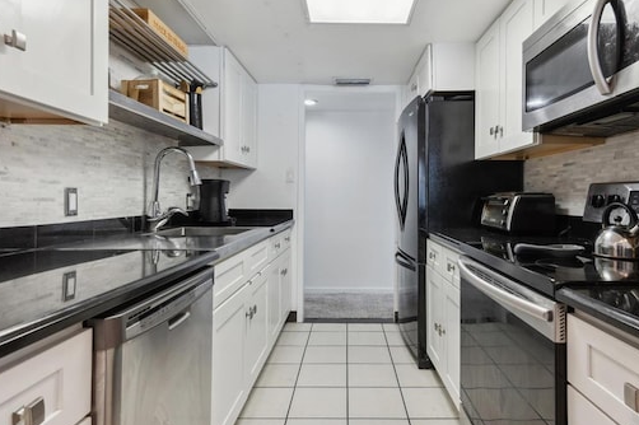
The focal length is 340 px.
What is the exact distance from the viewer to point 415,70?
2645 mm

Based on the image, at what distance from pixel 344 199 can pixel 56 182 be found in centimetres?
300

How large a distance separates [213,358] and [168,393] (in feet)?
1.19

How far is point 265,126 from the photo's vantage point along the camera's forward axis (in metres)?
3.23

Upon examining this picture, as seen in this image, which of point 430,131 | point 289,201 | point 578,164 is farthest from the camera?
point 289,201

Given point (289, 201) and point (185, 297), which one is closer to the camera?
point (185, 297)

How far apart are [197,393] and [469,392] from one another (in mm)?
1034

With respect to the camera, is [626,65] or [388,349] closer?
[626,65]

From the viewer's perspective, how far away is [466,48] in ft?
7.13

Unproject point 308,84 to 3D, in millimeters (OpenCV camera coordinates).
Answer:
(-87, -1185, 3164)

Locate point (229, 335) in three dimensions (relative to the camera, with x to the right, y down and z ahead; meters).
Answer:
(-0.38, 0.53, 1.53)

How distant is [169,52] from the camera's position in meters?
1.83

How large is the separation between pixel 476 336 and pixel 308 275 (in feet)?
9.89

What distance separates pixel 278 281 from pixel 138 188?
111cm

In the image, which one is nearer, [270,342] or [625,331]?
[625,331]

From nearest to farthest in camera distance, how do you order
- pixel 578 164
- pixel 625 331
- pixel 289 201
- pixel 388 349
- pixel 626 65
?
pixel 625 331 → pixel 626 65 → pixel 578 164 → pixel 388 349 → pixel 289 201

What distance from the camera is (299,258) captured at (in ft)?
10.6

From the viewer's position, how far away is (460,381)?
1516 millimetres

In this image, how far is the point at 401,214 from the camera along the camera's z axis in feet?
8.53

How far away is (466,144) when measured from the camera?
7.06 ft

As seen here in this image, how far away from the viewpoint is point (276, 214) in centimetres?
323

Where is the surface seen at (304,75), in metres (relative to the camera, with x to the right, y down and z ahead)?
(-0.11, -1.18, 2.93)

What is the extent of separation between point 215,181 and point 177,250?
120 cm
